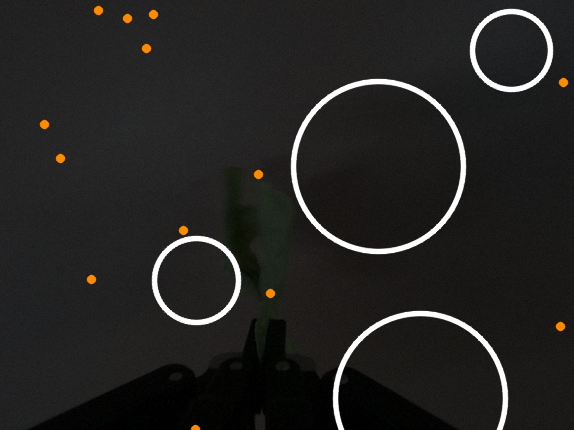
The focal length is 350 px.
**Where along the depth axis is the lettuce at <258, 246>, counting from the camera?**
7.4 inches

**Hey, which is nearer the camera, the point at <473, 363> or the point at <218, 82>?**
The point at <218, 82>

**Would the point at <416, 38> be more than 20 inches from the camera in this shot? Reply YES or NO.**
NO

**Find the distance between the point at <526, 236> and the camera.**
12.1 inches

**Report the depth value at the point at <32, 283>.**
13.1 inches

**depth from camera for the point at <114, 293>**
13.2 inches

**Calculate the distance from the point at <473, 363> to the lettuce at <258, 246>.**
11.3 inches

